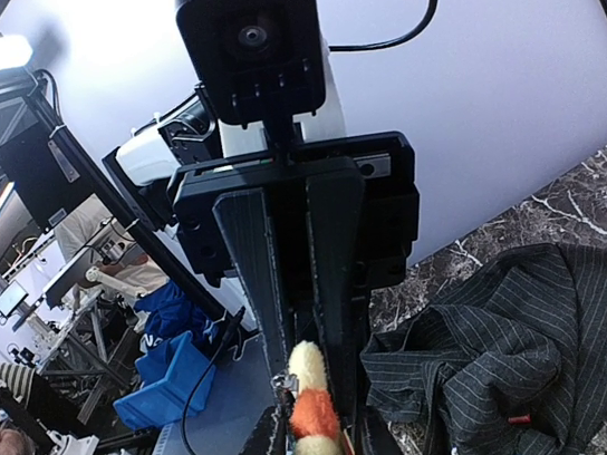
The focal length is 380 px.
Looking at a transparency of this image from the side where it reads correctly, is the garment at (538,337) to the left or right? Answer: right
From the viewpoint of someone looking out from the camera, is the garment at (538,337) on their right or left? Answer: right
